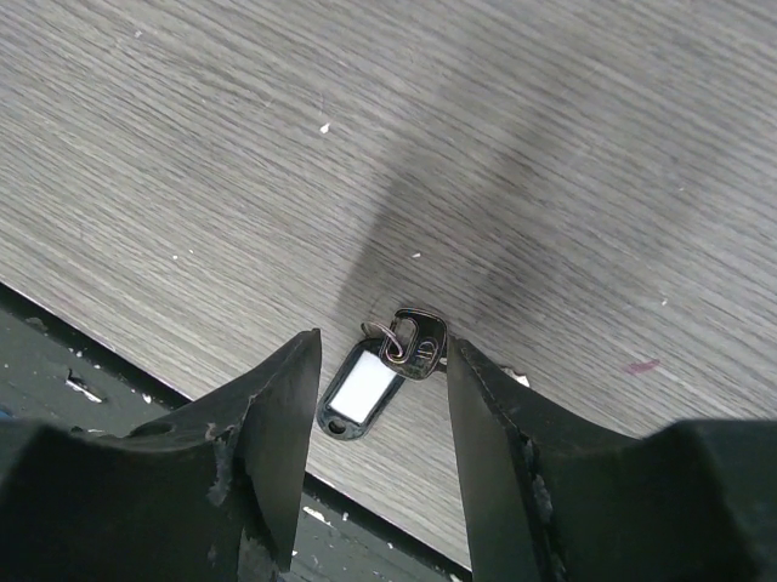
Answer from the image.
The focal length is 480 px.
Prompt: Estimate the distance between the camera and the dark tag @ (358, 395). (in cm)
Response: It's roughly 17.7 cm from the lens.

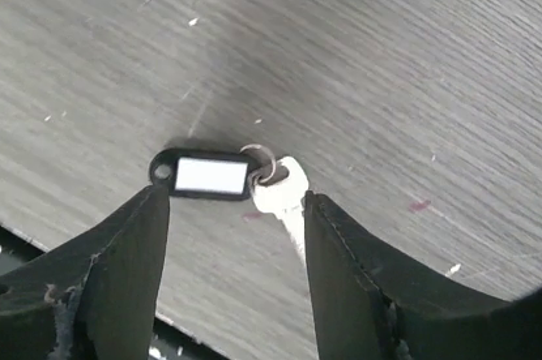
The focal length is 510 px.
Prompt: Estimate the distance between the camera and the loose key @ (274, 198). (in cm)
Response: It's roughly 22.4 cm from the lens.

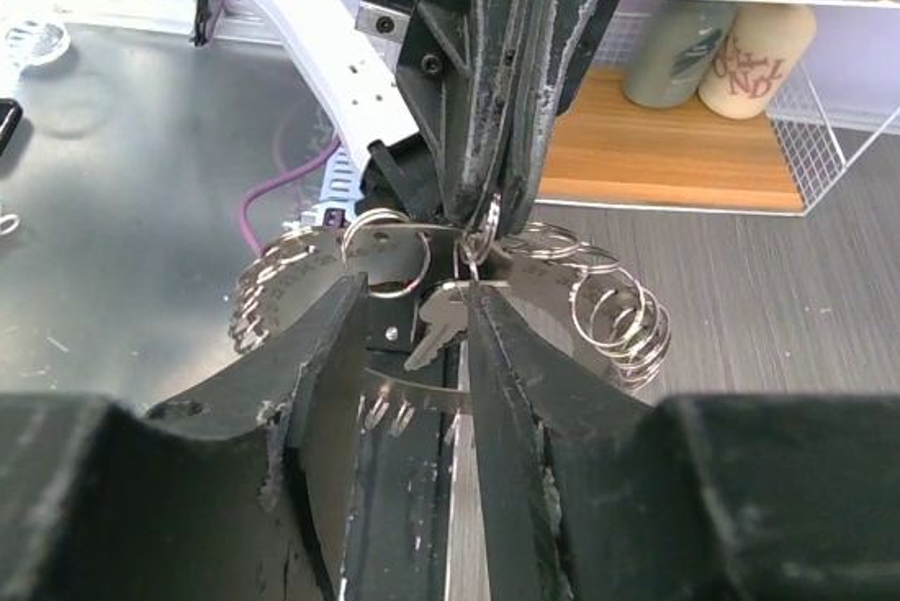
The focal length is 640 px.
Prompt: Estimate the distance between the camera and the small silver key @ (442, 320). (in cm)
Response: It's roughly 17.5 cm from the lens.

